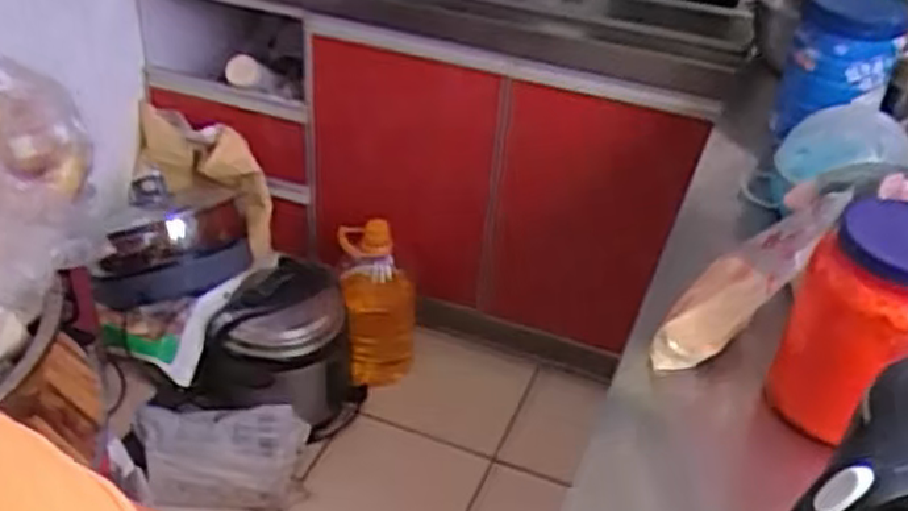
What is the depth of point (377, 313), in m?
1.768
